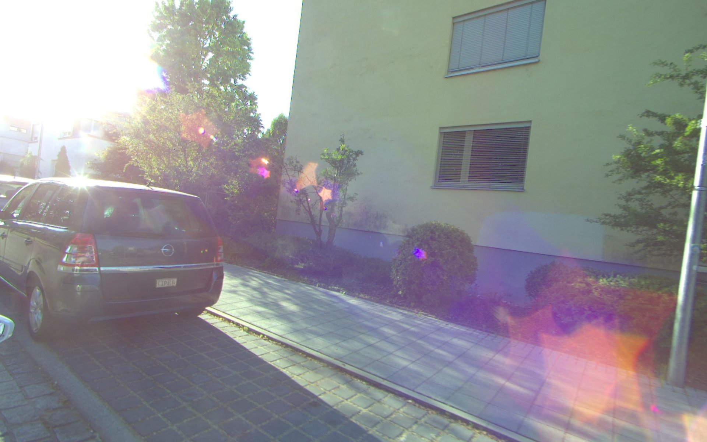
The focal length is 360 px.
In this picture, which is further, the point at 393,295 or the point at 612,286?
the point at 393,295

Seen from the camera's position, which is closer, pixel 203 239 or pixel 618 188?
pixel 203 239

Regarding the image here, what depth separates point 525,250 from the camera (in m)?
7.85

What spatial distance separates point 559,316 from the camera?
5327mm

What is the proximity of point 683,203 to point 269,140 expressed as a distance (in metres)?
25.2

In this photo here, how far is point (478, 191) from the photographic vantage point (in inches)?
338

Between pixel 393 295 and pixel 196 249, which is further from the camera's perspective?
pixel 393 295

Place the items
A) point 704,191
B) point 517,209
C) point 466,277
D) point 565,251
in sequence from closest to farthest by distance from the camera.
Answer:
point 704,191
point 466,277
point 565,251
point 517,209

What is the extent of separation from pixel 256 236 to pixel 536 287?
7.49 m

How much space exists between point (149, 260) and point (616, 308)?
566 centimetres

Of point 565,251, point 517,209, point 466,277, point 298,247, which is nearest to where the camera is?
point 466,277

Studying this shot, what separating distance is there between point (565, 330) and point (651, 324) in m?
1.21

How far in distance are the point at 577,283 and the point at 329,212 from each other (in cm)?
569

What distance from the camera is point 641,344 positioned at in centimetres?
461

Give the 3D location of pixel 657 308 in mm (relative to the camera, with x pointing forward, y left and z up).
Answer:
(4479, -3725, -917)

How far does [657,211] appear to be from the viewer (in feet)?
18.8

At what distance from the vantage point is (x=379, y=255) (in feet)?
33.5

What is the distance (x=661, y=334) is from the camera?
14.5 ft

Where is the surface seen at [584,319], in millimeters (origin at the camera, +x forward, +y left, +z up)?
(5069, -3203, -1192)

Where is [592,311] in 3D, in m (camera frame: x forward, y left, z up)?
(5.10, -3.33, -1.09)

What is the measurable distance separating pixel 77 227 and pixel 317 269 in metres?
5.36

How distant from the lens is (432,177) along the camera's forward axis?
9337 mm

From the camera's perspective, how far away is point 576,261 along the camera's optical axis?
7.29 metres
